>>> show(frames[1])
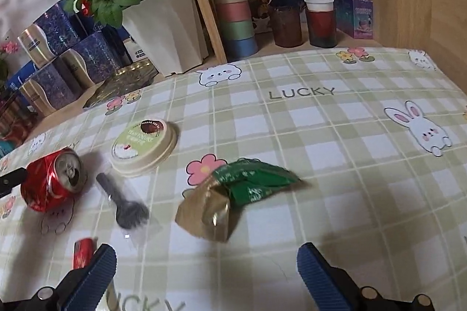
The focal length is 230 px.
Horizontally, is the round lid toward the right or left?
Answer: left
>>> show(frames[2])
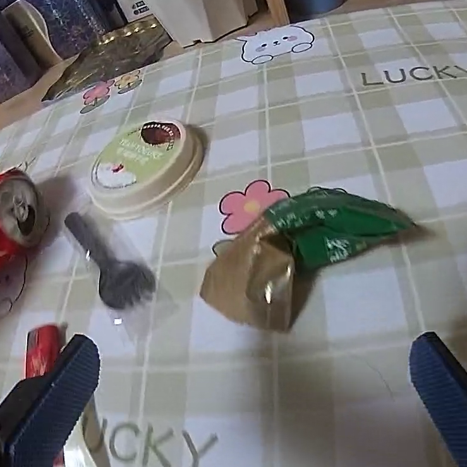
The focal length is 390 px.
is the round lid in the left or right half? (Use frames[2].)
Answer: left
